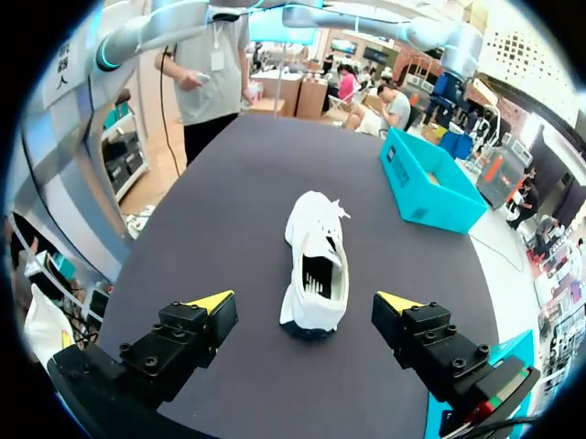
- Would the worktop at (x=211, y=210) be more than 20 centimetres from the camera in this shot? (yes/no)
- Yes
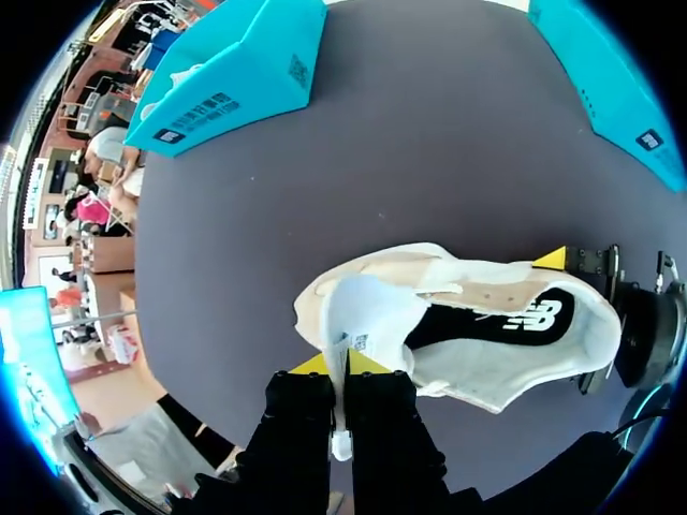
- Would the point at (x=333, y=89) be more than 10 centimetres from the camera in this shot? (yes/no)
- Yes
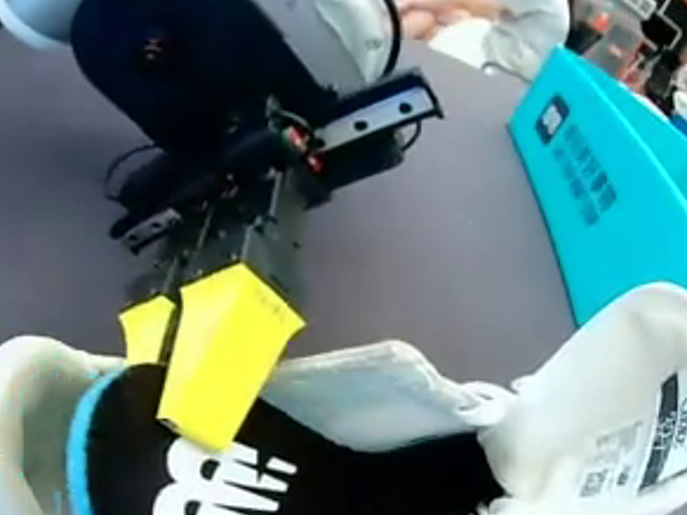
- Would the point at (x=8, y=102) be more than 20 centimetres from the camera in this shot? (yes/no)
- Yes
